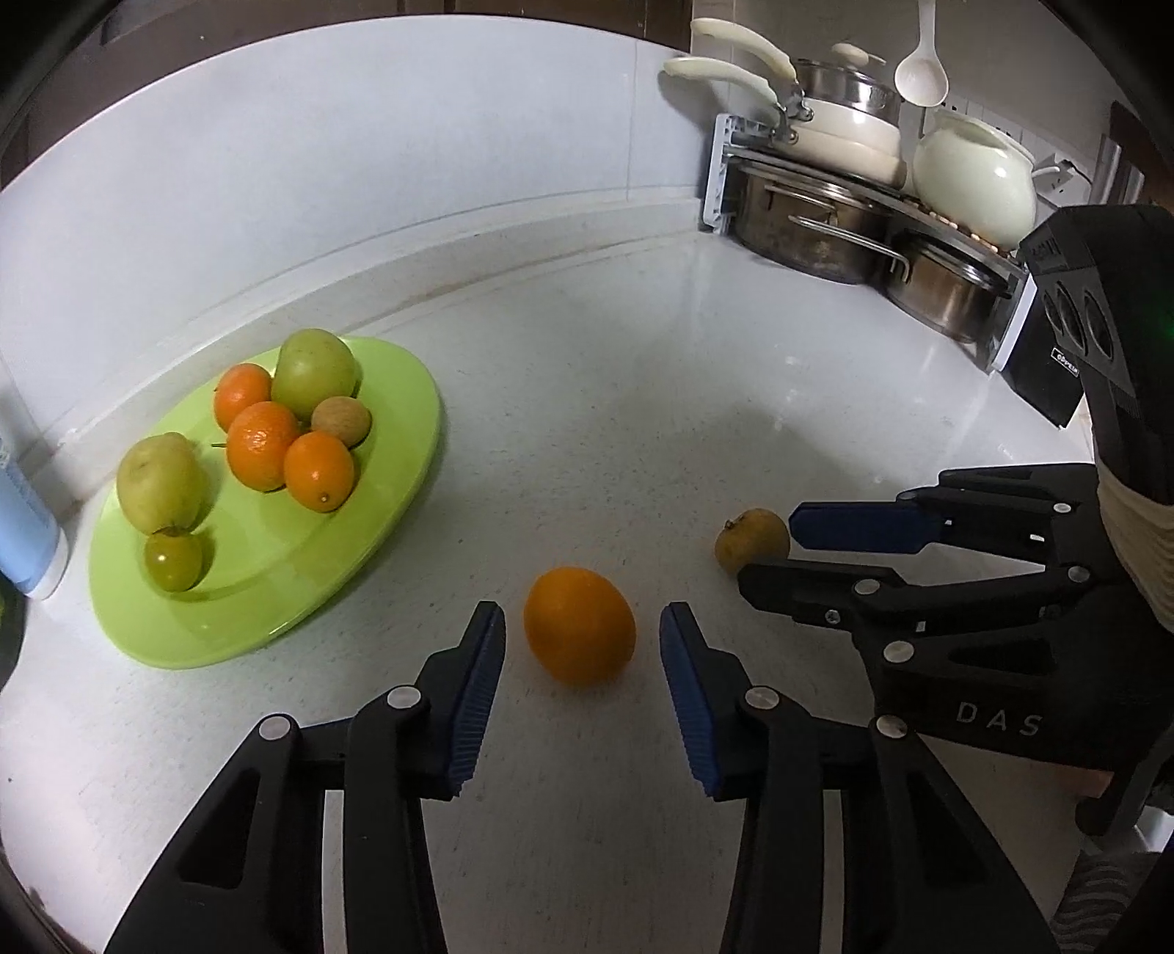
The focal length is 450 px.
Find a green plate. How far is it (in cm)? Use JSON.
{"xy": [283, 558], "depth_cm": 15.4}
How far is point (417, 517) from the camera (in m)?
0.180
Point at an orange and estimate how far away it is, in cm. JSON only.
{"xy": [580, 624], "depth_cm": 12.2}
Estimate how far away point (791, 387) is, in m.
0.257
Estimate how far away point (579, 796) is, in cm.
11.2
